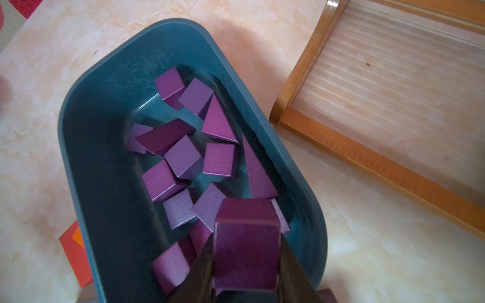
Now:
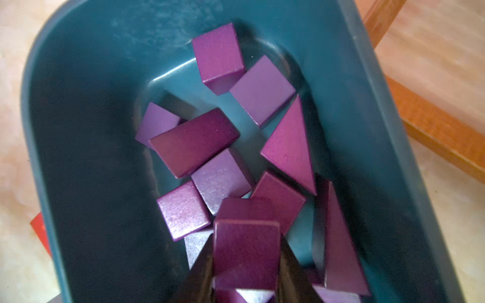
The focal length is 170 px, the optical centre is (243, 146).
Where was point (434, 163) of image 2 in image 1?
[350, 170]
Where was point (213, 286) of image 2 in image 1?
on the gripper
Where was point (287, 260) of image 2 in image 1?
on the gripper
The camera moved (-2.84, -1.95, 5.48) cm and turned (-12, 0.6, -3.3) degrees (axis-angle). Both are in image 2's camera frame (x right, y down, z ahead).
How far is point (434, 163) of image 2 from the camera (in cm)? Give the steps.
Same point in image 1: (350, 170)
Lens distortion: small
Without the rotation = (350, 170) rotated by (12, -0.6, 3.3) degrees = (346, 140)
Shift in x = 346 - 434 = -88 px
Pixels from centre = 346 - 243 = 103 px
Depth = (focal length * move right - pixels from centre * move ahead) / shift = (170 * (-2.84) - 103 * 5.48) / (-88) = (-482.8 - 564.44) / (-88) = -1047.24 / (-88) = 11.9 cm
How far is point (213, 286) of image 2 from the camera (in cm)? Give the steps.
Same point in image 1: it moves with the camera, so can't triangulate
Estimated depth ≈ 6.9 cm
